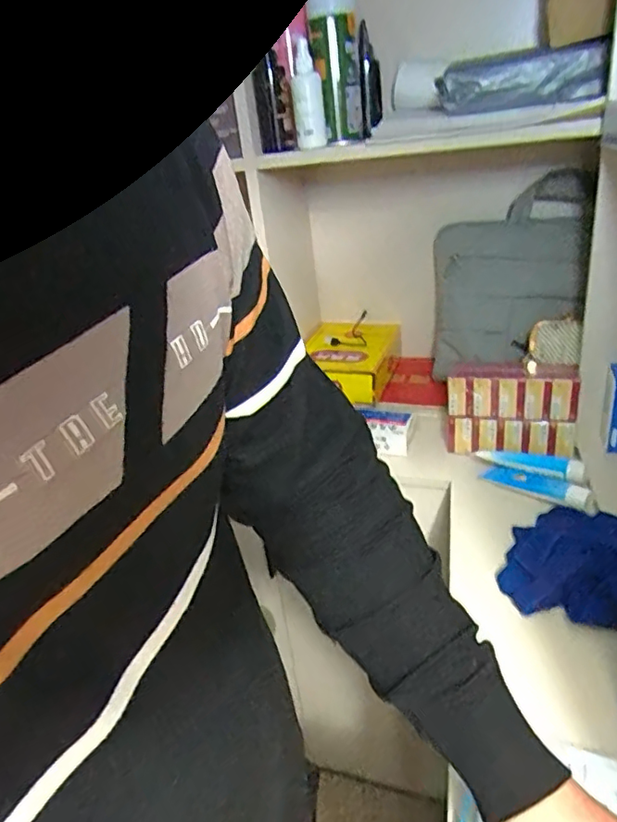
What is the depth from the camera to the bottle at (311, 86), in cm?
73.6
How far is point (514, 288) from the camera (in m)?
0.835
